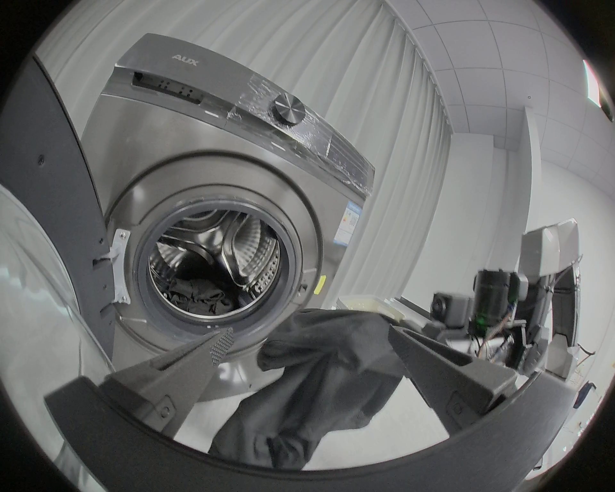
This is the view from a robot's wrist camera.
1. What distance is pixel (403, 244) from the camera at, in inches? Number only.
65.1
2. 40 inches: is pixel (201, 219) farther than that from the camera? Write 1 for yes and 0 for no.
0
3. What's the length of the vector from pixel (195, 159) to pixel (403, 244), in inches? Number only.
74.9
